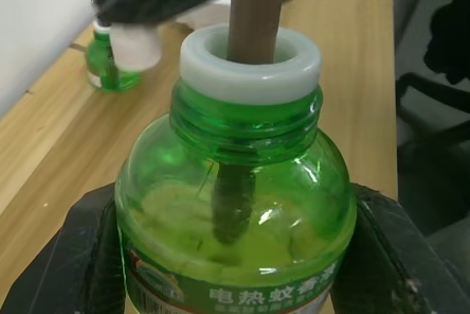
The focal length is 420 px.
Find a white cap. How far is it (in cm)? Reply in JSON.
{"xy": [288, 80], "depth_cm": 5.9}
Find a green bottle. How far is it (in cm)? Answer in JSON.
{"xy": [234, 299], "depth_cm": 6.7}
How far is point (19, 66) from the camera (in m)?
0.373
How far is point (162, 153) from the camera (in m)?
0.071
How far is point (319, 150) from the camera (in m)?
0.071
